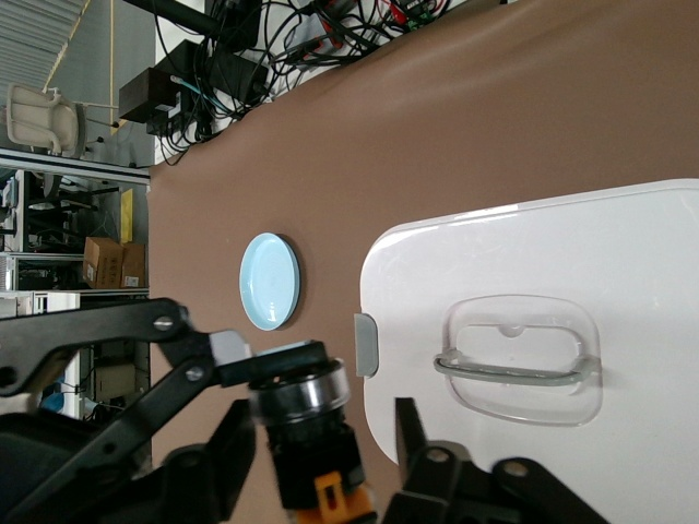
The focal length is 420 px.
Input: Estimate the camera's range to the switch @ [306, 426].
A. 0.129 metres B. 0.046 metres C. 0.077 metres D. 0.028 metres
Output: A
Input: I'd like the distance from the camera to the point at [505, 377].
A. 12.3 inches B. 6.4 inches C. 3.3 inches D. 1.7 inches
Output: A
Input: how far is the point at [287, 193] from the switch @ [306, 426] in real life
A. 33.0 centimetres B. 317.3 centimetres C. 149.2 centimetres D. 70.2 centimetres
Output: D
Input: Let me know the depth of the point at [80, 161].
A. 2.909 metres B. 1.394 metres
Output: B
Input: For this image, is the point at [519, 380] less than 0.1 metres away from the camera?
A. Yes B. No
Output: B
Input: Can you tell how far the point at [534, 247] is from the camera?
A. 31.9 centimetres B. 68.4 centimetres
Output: A
